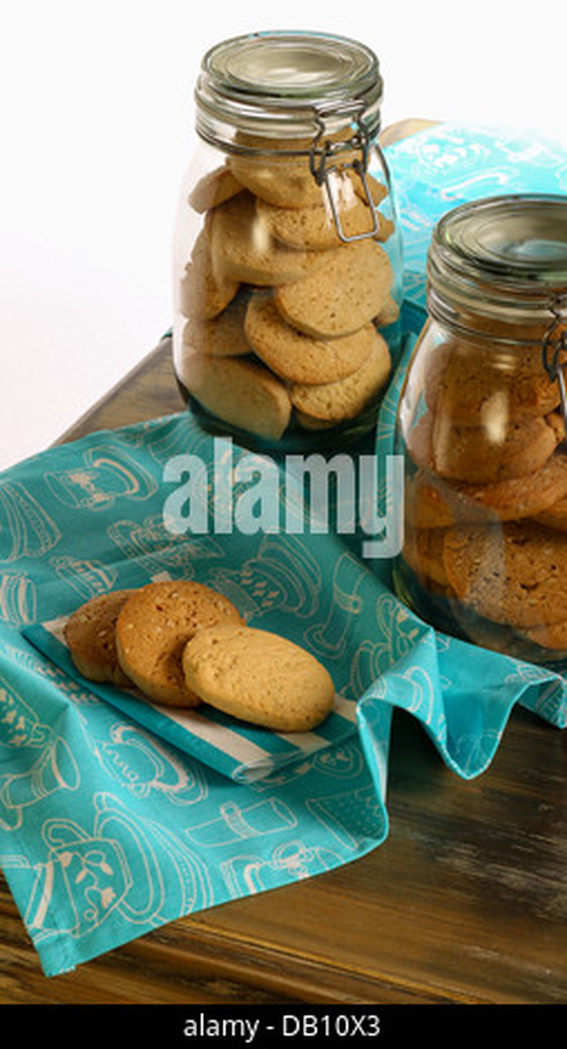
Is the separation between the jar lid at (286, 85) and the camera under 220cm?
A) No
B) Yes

B

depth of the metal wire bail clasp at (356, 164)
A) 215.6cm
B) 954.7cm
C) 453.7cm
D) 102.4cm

D

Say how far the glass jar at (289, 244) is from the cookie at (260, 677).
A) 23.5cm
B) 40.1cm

A

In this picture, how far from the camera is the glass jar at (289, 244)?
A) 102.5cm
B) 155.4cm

A

